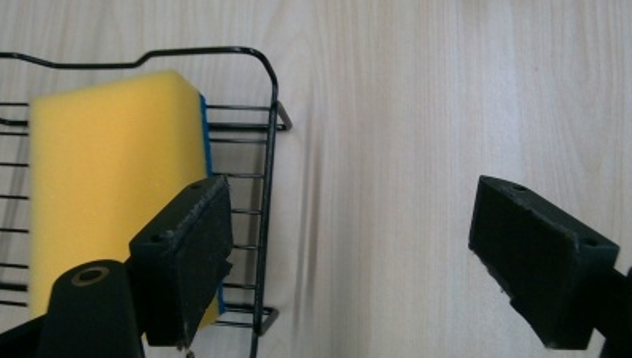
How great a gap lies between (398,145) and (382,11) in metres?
0.086

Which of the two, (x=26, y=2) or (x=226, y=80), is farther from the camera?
(x=26, y=2)

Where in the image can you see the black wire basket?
[268,143]

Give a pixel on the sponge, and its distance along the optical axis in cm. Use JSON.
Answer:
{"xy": [115, 191], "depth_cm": 14.6}

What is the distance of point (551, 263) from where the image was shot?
6.8cm

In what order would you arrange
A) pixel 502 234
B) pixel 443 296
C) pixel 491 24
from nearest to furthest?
1. pixel 502 234
2. pixel 443 296
3. pixel 491 24

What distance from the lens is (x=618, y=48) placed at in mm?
192

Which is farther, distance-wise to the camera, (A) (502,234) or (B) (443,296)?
(B) (443,296)

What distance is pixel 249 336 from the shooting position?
0.192 meters

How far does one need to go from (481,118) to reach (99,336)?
0.660 ft

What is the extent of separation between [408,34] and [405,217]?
11.2 centimetres

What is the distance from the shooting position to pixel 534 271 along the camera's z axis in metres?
0.073

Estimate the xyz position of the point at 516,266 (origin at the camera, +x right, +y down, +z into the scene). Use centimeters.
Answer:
(4.6, 2.0, 7.9)

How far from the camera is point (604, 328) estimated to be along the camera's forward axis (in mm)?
65

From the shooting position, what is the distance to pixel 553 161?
0.187 meters

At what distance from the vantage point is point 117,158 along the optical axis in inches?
5.81

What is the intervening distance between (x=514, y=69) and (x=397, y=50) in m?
0.069

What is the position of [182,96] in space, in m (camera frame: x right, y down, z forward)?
(-0.058, -0.036, 0.152)

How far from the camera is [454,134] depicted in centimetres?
19.6
